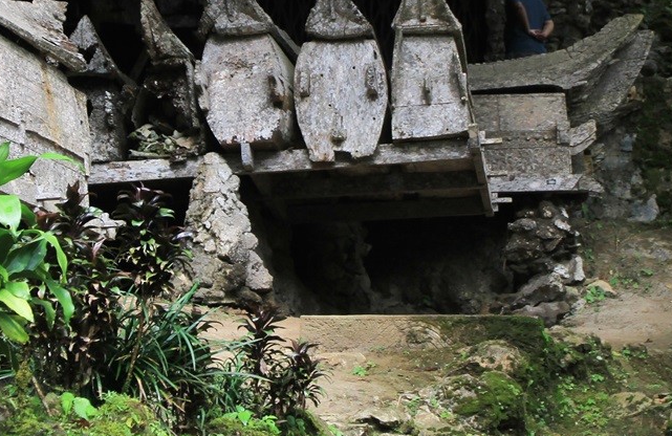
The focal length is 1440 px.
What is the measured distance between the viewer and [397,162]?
30.7 ft

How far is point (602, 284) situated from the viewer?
11.9 meters

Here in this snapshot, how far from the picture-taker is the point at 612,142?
13.5 meters

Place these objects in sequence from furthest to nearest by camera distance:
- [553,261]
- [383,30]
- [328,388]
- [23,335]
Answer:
[383,30]
[553,261]
[328,388]
[23,335]

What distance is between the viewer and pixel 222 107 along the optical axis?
9464 millimetres

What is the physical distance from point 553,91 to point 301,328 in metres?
4.01

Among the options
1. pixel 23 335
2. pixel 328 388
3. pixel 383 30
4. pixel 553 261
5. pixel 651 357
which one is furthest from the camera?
pixel 383 30

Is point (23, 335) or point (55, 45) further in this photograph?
point (55, 45)

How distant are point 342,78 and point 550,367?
2.36 m

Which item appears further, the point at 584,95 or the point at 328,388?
the point at 584,95

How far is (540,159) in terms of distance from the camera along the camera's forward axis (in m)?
11.8

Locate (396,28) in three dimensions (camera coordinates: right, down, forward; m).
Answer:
(0.40, -1.24, 9.47)

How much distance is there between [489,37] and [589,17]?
4.17 ft

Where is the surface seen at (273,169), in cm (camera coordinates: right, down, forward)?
(-42, -32, 951)

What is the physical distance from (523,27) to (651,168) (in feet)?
5.73

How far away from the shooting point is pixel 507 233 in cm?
1222

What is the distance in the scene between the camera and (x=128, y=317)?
5.70m

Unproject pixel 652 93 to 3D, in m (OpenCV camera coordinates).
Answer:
(2.97, -1.17, 13.76)

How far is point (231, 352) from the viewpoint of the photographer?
23.6 ft

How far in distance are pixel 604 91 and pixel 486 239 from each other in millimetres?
1714

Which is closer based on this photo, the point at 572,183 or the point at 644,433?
the point at 644,433

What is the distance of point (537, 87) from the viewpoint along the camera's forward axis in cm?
1193

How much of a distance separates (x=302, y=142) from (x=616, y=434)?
300 cm
